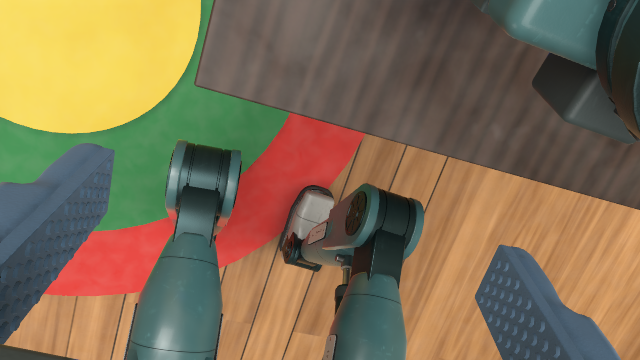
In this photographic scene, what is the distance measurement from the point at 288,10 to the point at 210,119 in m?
0.85

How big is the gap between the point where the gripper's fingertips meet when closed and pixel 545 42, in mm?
94

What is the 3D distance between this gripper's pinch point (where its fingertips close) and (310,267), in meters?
1.06

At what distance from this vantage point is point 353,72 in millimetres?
353

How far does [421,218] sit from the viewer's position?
817mm

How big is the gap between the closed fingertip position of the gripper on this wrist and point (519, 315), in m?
0.06

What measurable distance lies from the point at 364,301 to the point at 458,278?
2.439 feet

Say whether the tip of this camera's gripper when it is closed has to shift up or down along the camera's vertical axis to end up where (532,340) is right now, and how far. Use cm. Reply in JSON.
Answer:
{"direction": "down", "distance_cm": 2.4}

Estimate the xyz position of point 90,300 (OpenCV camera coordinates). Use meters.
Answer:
(-0.566, 0.297, 1.301)

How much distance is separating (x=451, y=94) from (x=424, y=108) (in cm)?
2.1

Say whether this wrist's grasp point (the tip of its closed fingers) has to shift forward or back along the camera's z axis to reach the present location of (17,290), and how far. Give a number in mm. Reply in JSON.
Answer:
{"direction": "back", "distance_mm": 54}

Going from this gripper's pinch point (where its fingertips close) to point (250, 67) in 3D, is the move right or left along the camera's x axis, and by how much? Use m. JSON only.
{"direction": "left", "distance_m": 0.041}

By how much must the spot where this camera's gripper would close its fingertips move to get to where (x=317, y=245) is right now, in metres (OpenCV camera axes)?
(-0.001, 0.108, 0.831)

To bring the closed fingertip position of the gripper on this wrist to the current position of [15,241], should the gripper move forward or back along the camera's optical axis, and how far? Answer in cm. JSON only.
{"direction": "back", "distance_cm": 5.5}

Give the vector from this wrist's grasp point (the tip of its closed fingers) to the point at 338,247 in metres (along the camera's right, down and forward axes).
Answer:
(0.035, 0.099, 0.730)

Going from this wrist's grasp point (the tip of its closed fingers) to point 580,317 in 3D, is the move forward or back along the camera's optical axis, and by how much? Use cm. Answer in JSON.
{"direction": "back", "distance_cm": 2.6}

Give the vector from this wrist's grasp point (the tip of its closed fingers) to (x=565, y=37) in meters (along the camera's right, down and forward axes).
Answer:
(0.080, -0.058, 0.011)

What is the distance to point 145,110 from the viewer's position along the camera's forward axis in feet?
3.69

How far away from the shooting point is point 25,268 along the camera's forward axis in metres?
0.10

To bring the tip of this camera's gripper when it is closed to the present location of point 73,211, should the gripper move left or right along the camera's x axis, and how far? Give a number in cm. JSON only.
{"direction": "left", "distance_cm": 5.2}
